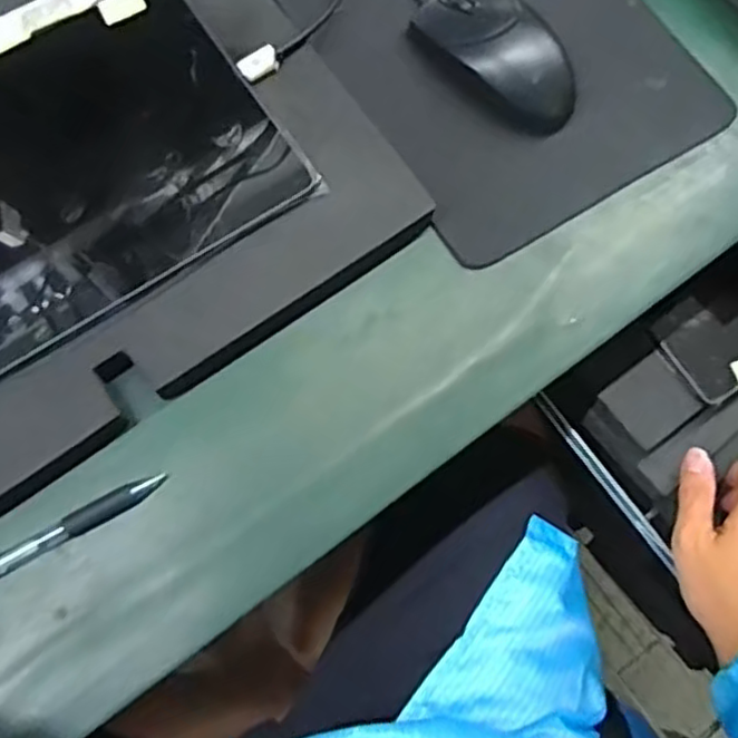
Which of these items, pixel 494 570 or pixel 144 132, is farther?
pixel 144 132

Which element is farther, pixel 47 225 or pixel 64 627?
pixel 47 225

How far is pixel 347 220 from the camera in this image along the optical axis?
0.422 meters

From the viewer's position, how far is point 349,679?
0.570m

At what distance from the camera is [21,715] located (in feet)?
1.213

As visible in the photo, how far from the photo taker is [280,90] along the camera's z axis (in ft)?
1.423

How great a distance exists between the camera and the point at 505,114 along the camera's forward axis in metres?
0.470

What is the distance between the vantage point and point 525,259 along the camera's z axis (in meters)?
0.447

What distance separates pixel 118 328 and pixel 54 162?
41.4cm

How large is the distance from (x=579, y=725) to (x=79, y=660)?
1.142 ft

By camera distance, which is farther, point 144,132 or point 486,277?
point 144,132

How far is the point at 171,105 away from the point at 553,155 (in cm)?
45.4

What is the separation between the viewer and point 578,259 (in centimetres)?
44.6

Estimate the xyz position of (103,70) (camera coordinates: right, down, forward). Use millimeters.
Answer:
(-247, -277, 699)

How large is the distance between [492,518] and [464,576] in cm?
5.1

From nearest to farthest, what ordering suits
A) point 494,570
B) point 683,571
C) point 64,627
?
point 64,627 < point 683,571 < point 494,570

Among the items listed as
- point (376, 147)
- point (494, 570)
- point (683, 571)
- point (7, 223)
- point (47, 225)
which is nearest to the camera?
point (376, 147)

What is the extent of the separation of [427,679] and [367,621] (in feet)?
0.268

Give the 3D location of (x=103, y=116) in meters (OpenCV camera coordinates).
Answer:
(-0.257, -0.245, 0.731)

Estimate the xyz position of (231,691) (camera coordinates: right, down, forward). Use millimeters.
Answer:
(-165, 386, 933)

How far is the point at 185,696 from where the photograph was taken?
93.1 centimetres

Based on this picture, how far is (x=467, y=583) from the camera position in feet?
1.868

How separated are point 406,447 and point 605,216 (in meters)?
0.185
